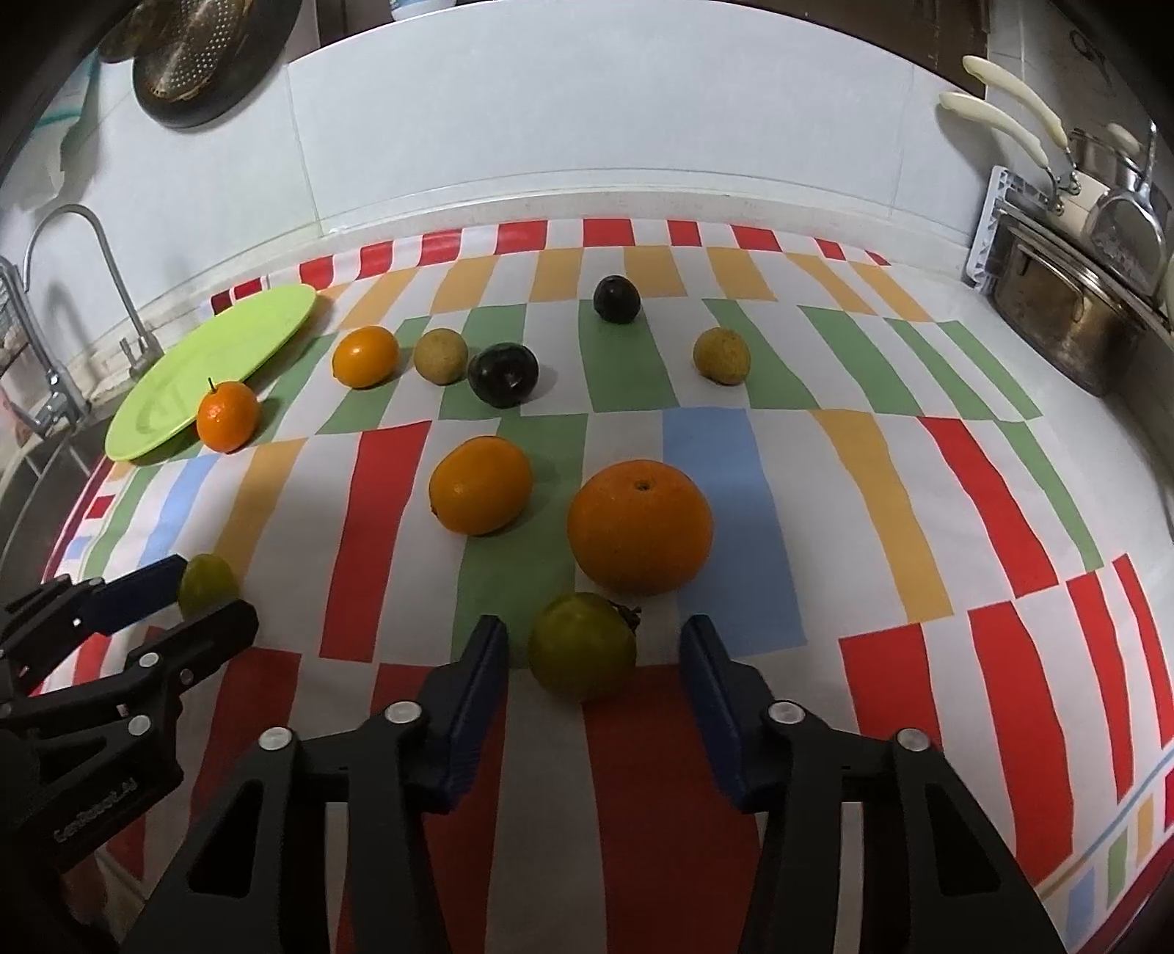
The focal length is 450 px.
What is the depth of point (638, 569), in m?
0.117
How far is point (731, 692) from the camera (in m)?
0.083
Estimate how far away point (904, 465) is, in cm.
16.8
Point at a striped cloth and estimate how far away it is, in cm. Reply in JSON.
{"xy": [880, 478], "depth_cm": 16.3}
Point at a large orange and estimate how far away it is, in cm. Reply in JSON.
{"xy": [640, 525], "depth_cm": 11.6}
